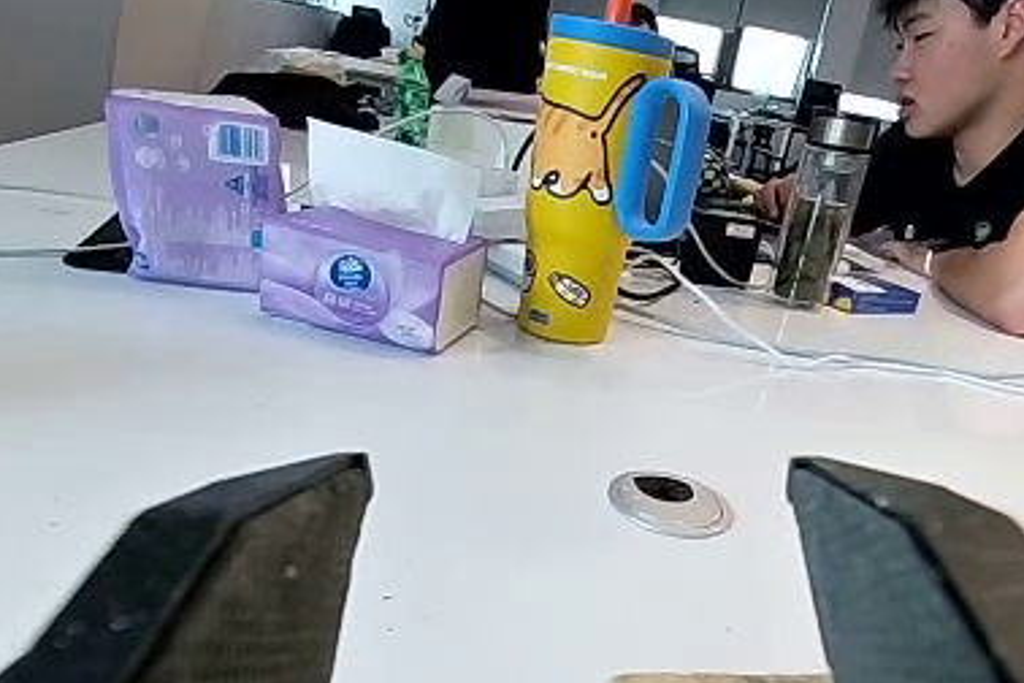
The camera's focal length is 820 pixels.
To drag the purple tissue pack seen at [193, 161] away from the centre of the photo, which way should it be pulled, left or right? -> left
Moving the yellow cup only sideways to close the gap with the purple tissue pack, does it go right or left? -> left
